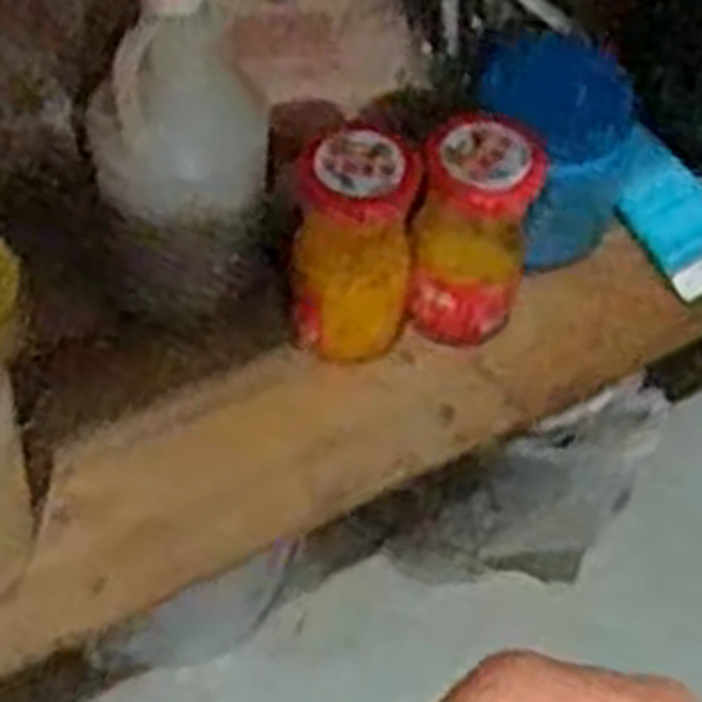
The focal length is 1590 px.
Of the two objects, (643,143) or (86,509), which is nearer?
(86,509)

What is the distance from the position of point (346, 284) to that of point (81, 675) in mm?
314

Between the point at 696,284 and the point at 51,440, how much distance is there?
0.364 m

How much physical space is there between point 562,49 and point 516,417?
216 millimetres

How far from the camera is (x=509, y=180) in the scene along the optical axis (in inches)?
30.12

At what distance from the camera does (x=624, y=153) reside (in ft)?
2.911

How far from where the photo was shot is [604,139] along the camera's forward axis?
88.6cm

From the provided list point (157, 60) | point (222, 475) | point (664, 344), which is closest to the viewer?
point (157, 60)

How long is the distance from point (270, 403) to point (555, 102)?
9.31 inches

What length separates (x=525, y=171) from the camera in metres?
0.768

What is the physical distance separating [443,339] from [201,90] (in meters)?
0.193

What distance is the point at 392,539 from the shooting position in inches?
39.31

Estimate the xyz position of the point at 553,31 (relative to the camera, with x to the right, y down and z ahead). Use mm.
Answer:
(116, -182, 904)

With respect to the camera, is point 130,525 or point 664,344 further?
point 664,344

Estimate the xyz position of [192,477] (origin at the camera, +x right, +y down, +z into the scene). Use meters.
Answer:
(-0.079, 0.063, 0.787)

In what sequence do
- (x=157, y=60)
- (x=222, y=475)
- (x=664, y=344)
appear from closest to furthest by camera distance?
(x=157, y=60), (x=222, y=475), (x=664, y=344)

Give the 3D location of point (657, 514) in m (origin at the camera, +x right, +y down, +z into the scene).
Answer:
(0.204, 0.109, 1.053)

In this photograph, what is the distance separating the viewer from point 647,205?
886mm

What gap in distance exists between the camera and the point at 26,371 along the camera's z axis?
2.582ft

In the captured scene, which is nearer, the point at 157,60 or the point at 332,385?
the point at 157,60

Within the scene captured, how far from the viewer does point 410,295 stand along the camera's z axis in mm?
817

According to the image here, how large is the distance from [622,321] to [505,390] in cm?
8.5

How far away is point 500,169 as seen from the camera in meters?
0.767
